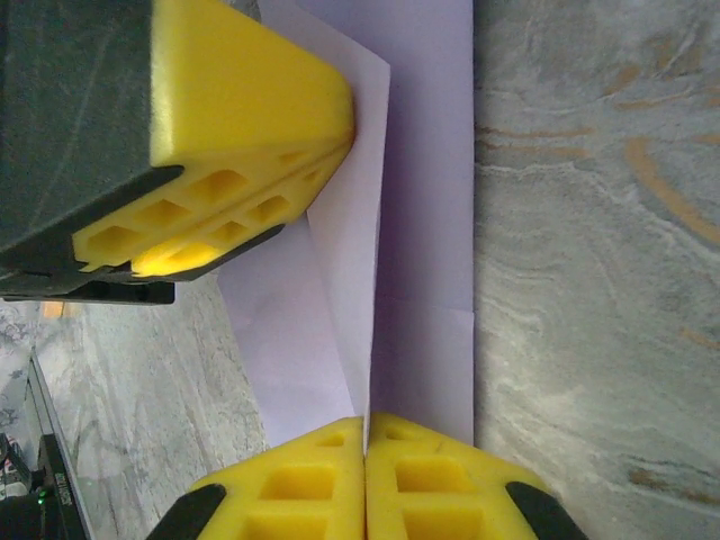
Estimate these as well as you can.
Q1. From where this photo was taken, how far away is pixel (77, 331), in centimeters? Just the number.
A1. 36.8

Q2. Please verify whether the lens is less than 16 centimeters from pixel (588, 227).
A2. yep

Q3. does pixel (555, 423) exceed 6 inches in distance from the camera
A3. nope

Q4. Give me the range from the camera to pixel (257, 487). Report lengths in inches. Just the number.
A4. 2.5

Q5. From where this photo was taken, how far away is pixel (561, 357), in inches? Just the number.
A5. 2.9

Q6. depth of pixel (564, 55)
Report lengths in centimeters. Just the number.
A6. 7.7

